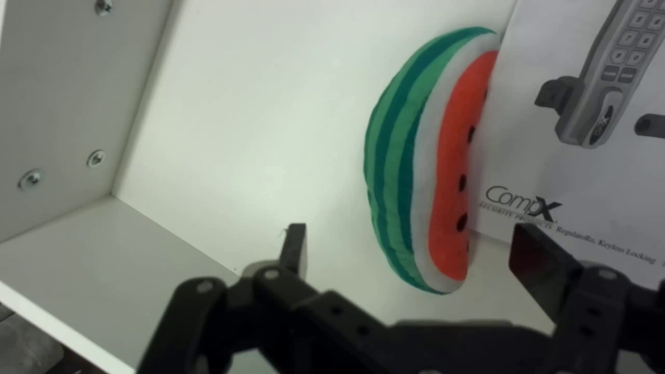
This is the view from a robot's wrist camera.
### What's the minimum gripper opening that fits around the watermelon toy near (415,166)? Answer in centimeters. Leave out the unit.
4.6

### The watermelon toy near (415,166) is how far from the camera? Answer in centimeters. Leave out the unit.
15.3

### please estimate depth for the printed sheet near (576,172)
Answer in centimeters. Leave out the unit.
18.9

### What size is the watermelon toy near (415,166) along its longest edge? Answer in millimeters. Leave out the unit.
119

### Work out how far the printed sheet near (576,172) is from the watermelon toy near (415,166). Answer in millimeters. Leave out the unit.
94

